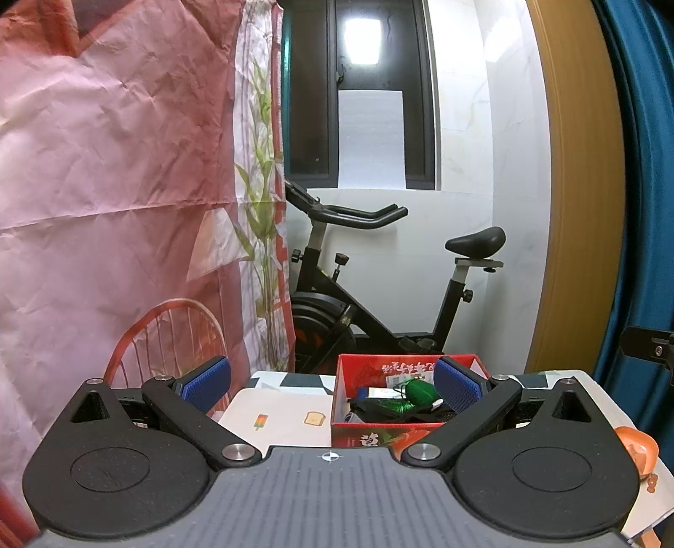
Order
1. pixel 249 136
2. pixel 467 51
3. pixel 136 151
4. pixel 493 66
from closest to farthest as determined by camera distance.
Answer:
pixel 136 151, pixel 249 136, pixel 493 66, pixel 467 51

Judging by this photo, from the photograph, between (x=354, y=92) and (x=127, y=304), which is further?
(x=354, y=92)

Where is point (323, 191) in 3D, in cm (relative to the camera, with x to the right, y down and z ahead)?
(-3.6, -42.6, 140.8)

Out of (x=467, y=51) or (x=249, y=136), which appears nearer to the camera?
(x=249, y=136)

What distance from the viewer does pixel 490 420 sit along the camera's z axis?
0.221ft

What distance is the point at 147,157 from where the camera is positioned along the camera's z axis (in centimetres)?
34.7

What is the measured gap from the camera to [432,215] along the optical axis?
1.347 m

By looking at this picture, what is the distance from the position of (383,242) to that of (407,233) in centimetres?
11.8

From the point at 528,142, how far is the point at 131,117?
115.7 centimetres

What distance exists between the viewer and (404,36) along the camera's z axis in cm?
124.1

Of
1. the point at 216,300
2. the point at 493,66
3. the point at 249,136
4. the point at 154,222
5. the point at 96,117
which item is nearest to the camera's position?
the point at 96,117

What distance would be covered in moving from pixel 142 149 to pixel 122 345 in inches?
10.00

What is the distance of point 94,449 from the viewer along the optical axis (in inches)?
1.82

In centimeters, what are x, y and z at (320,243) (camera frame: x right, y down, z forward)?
(-4.0, -14.9, 116.7)

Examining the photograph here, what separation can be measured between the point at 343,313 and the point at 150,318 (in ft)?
2.858

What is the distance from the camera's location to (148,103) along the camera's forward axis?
321 mm

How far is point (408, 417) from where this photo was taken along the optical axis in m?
0.482

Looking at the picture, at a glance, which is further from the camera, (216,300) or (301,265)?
(301,265)

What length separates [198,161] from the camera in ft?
1.594

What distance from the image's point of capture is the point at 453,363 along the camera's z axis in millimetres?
120

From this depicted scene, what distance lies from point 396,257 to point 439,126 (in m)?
0.646

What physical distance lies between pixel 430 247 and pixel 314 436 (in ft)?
3.462

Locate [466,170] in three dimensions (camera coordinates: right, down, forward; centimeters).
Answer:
(61.1, -51.3, 126.9)
